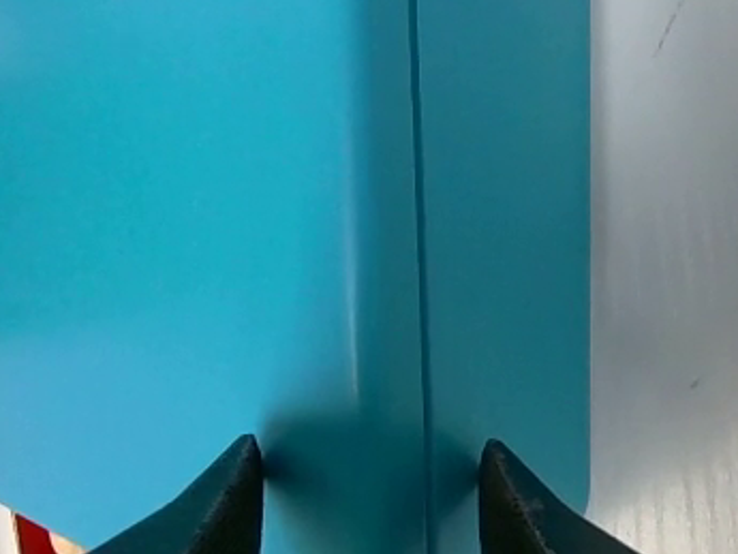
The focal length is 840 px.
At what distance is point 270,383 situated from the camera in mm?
146

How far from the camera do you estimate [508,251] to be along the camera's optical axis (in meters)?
0.151

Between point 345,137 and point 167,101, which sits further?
point 167,101

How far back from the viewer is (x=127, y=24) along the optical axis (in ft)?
0.549

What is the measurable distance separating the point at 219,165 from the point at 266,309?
27 millimetres

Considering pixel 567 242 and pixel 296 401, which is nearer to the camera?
pixel 296 401

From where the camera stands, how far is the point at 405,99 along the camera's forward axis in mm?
131

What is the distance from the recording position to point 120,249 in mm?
178

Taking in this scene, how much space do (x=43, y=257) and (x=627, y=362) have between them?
137 mm

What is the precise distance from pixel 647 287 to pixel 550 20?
2.12 inches

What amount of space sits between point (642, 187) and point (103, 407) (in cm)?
12.6

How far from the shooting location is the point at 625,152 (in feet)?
0.543

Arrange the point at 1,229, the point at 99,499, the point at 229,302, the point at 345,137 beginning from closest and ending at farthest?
1. the point at 345,137
2. the point at 229,302
3. the point at 99,499
4. the point at 1,229

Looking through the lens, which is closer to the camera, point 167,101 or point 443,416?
point 443,416

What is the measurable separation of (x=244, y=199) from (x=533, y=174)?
5.3cm

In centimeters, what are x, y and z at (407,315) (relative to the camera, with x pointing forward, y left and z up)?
(13.3, -0.6, -0.6)

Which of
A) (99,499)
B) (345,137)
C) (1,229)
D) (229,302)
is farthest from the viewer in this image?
(1,229)

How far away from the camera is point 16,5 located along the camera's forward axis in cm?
20.0

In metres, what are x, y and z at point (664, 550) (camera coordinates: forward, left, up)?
(0.165, -0.060, -0.056)

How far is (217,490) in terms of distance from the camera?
0.116 meters

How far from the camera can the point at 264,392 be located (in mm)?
147

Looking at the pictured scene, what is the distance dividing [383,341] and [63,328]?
10.3 cm

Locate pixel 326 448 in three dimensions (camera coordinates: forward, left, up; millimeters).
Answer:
(137, 7, -28)
